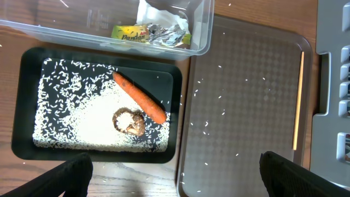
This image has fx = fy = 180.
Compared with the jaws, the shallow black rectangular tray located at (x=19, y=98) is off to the left.
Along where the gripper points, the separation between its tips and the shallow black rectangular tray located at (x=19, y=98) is 201 millimetres.
